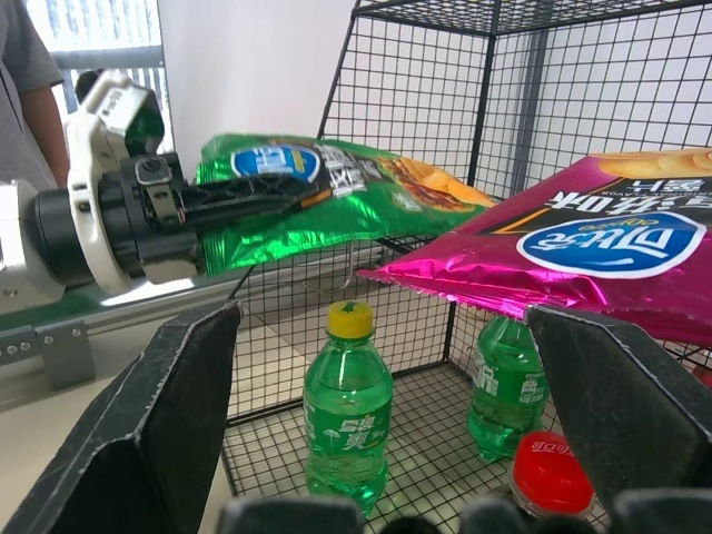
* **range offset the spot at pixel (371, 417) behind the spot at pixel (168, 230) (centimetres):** 7
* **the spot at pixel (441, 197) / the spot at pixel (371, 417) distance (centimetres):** 15
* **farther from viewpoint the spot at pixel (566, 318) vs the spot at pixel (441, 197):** spot at pixel (441, 197)
